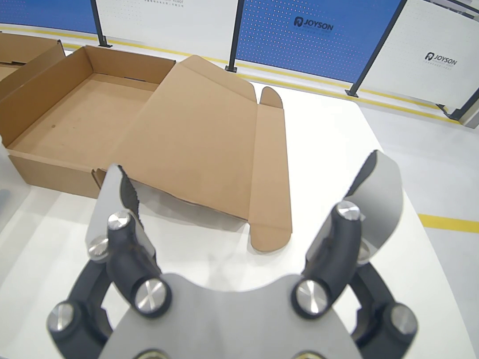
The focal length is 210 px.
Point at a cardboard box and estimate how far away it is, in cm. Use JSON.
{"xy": [197, 137], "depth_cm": 34.7}
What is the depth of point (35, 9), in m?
2.14
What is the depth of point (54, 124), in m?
0.37
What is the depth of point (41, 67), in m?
0.42
